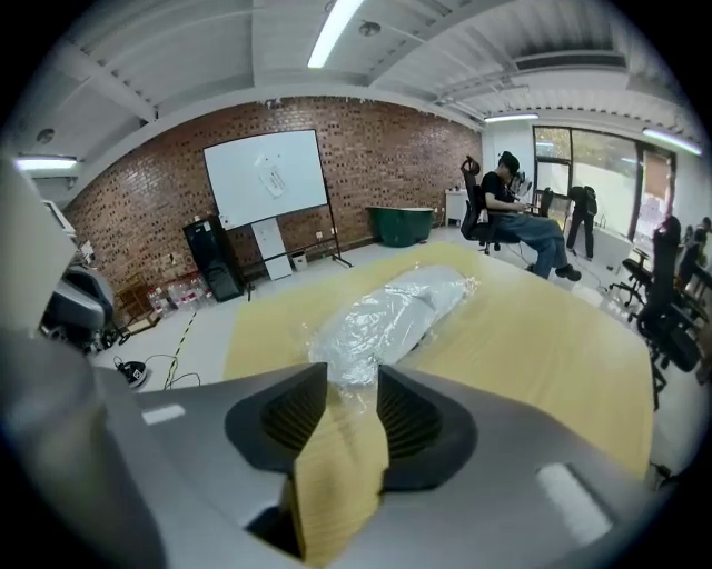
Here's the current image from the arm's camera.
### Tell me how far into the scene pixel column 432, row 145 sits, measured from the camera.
102.0 inches

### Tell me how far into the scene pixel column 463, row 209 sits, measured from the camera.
120.8 inches

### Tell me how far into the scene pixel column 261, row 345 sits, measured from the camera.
9.2 inches

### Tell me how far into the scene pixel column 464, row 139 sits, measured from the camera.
111.3 inches

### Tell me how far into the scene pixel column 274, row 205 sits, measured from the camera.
62.3 inches

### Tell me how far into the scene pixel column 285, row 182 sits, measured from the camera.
61.3 inches

